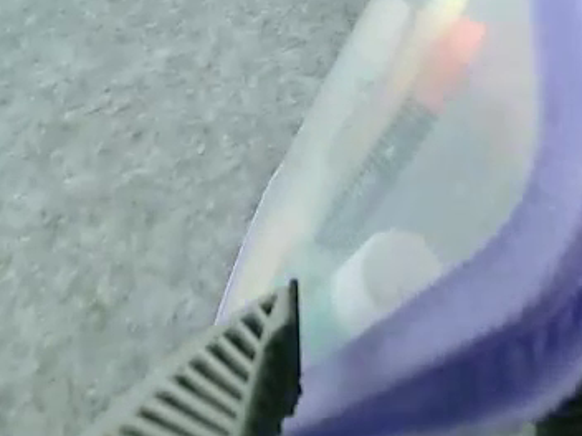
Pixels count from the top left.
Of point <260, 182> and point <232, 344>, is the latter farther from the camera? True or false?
false

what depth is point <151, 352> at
Around 281 mm.

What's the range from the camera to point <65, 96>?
It's 345 mm away.

